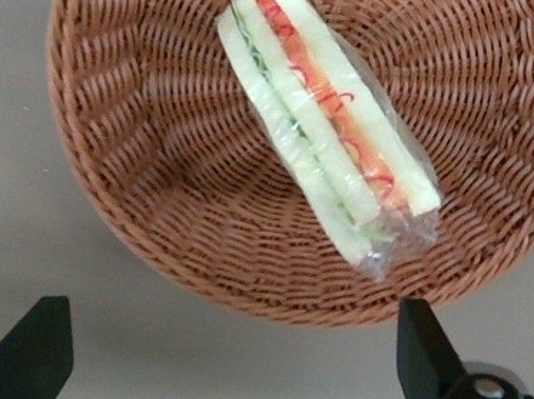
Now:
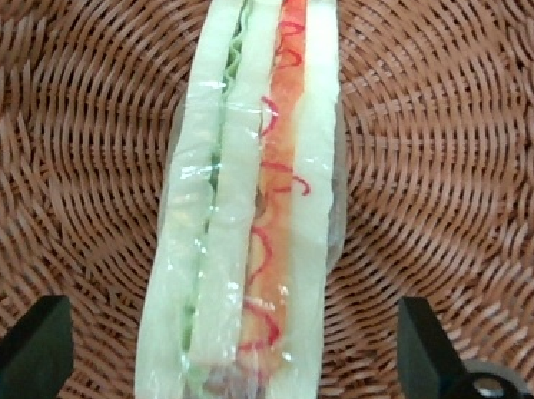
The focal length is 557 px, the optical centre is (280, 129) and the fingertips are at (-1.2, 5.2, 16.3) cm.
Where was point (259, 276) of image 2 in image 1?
[362, 160]
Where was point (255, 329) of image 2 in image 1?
[380, 188]
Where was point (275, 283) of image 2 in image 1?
[371, 157]
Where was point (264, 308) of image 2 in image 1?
[374, 174]
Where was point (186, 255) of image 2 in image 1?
[317, 181]
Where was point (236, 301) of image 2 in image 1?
[357, 181]
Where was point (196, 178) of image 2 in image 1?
[291, 139]
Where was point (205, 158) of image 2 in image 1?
[287, 125]
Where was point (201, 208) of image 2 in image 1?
[305, 152]
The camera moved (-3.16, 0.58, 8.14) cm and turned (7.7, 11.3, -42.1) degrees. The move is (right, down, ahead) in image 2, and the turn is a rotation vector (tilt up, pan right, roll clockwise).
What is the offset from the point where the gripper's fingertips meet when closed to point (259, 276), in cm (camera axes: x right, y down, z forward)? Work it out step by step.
Match in image 1: (362, 160)
Lens distortion: small
With the camera's turn undone = (362, 160) rotated by (-7.7, -11.3, 42.1) degrees = (192, 238)
Shift in x = 192 - 259 = -67 px
Pixels from centre = 192 - 280 = -88 px
Depth = (focal length × move right - pixels from centre × move ahead) / shift = (557 × (-3.16) - (-88) × 8.14) / (-67) = (-1760.12 - (-716.32)) / (-67) = -1043.8 / (-67) = 15.6 cm
Right of the camera = (x - centre x) × depth / focal length = (259 - 280) × 15.6 / 557 = -0.6 cm
Down from the camera = (y - centre y) × depth / focal length = (276 - 129) × 15.6 / 557 = 4.1 cm
Offset = (right, down, depth) - fingertips = (-0.6, 4.1, 15.6) - (-1.2, 5.2, 16.3) = (0.6, -1.1, -0.7) cm
If I closed now, would that point be between the fingertips? maybe
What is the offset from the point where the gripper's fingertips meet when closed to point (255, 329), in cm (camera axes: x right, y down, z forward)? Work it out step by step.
Match in image 1: (380, 188)
Lens distortion: small
With the camera's turn undone = (380, 188) rotated by (-7.7, -11.3, 42.1) degrees = (186, 273)
Shift in x = 186 - 255 = -69 px
Pixels from centre = 186 - 280 = -94 px
Depth = (focal length × move right - pixels from centre × move ahead) / shift = (557 × (-3.16) - (-94) × 8.14) / (-69) = (-1760.12 - (-765.16)) / (-69) = -994.96 / (-69) = 14.4 cm
Right of the camera = (x - centre x) × depth / focal length = (255 - 280) × 14.4 / 557 = -0.6 cm
Down from the camera = (y - centre y) × depth / focal length = (329 - 129) × 14.4 / 557 = 5.2 cm
Offset = (right, down, depth) - fingertips = (-0.6, 5.2, 14.4) - (-1.2, 5.2, 16.3) = (0.6, 0.0, -1.9) cm
If I closed now, would that point be between the fingertips? yes
